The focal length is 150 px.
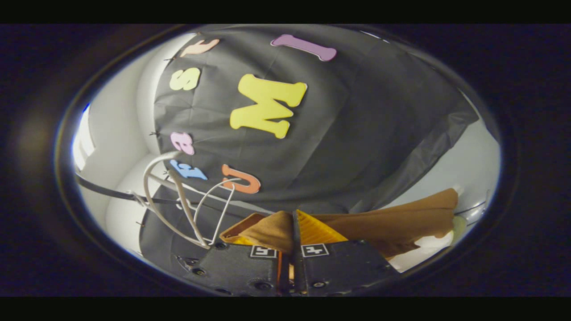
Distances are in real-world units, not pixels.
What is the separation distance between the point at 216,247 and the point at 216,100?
818 mm

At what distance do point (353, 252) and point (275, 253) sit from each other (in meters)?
0.046

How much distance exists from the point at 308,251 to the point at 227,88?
2.591ft

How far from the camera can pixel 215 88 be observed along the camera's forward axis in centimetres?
58.1

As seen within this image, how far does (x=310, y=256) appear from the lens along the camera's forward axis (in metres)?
0.069

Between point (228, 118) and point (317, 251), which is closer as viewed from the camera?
point (317, 251)

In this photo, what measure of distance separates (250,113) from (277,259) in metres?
0.771

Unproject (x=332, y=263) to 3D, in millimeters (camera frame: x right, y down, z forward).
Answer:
(27, 54, 61)

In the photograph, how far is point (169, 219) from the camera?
0.976 metres

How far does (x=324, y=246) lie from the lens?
7.8 centimetres

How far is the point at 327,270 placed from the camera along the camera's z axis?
2.22 inches

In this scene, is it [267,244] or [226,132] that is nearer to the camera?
[267,244]

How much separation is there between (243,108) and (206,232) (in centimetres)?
106.0

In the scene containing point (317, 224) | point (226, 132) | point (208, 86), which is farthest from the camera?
point (226, 132)

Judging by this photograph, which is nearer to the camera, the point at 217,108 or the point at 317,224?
the point at 317,224

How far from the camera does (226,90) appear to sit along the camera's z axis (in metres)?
0.590

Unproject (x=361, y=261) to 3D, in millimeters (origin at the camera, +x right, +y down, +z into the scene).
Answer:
(44, 55, 58)

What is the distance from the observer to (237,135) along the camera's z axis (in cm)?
82.3

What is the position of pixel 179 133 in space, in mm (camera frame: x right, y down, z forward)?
(-720, -331, 812)

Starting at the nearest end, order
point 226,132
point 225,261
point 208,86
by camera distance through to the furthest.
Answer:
point 225,261 → point 208,86 → point 226,132

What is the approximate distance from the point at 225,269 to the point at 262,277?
0.021 m

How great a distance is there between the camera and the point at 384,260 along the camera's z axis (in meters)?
0.054

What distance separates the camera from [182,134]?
819mm
